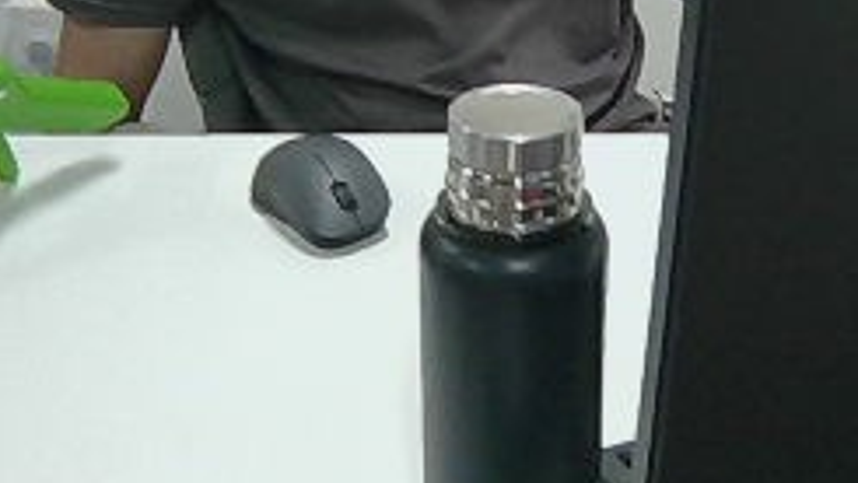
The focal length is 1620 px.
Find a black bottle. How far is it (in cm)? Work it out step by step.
Pixel: (516, 239)
Endpoints: (421, 371), (600, 371)
Size in the image = 600 - 421 = 179 px
Real size ~ 6.7 cm
Distance = focal length * real size / size in the image = 1620 * 6.7 / 179 = 60.6 cm
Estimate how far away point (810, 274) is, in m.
0.421
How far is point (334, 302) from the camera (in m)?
0.884
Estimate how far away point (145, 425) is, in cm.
77.7
